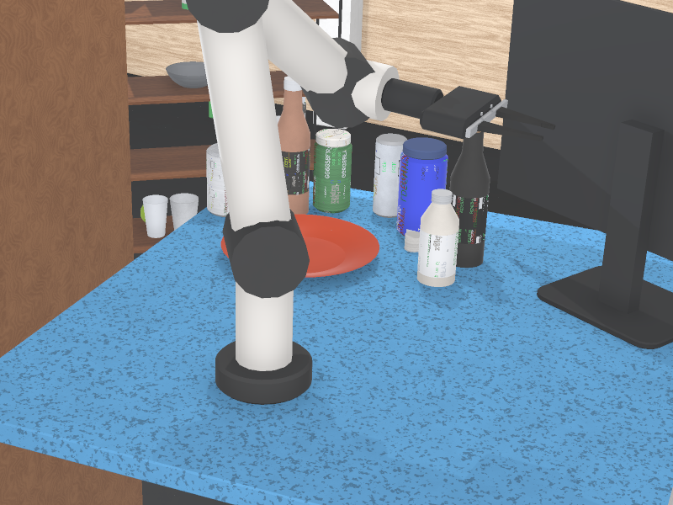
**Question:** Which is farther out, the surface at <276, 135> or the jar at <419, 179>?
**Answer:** The jar at <419, 179>.

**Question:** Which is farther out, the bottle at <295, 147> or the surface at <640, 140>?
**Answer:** The bottle at <295, 147>.

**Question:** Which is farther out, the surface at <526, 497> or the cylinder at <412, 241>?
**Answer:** The cylinder at <412, 241>.

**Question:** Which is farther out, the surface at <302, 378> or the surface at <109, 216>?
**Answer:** The surface at <109, 216>.

